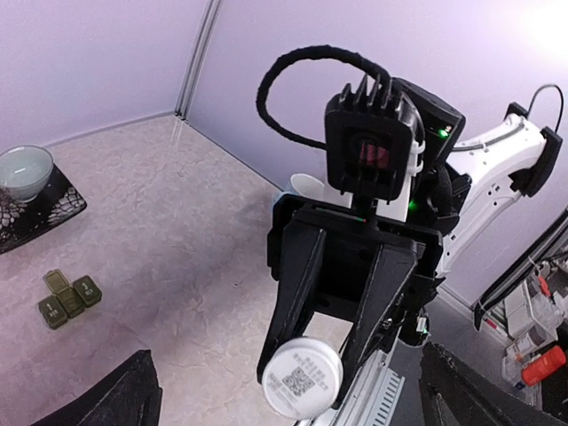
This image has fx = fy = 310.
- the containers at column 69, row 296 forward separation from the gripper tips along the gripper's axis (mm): 195
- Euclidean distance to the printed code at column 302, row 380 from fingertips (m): 0.006
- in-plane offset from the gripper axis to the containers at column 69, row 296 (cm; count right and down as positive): -28.7, 16.2
